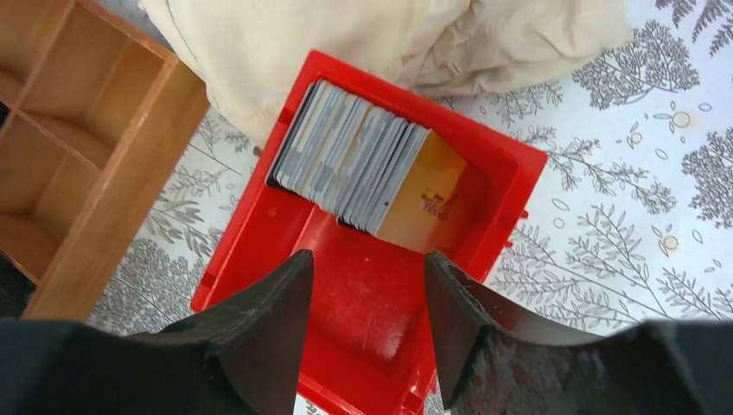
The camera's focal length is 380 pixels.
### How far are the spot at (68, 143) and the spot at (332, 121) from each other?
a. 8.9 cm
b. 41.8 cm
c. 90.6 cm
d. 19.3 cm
d

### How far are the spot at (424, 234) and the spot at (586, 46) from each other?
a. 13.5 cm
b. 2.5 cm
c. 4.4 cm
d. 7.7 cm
a

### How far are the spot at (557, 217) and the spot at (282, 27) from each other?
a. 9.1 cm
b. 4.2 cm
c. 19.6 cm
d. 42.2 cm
c

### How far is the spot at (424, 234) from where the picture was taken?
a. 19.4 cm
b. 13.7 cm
a

